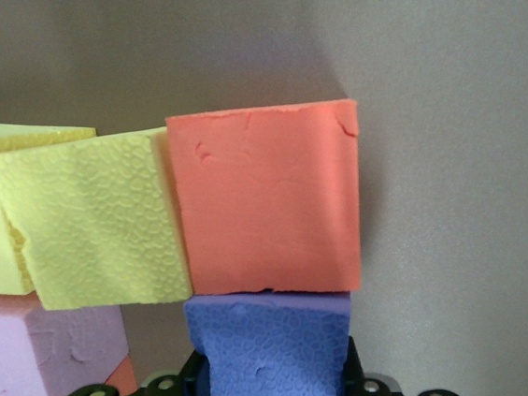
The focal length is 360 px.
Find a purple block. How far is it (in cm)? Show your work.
Pixel: (269, 360)
Opposite edges: (209, 369), (342, 371)
Size in the image = √((342 - 209)² + (371 - 369)²) = 133 px
True size ≈ 4.9 cm
Depth = focal length · true size / size in the image = 360 · 4.9 / 133 = 13.3 cm
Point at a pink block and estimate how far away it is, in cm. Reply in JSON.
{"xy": [55, 360], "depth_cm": 15.3}
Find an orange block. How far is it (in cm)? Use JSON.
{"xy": [265, 198], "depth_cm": 11.7}
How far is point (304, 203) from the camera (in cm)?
11.6
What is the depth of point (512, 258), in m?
0.175
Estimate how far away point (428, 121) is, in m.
0.159
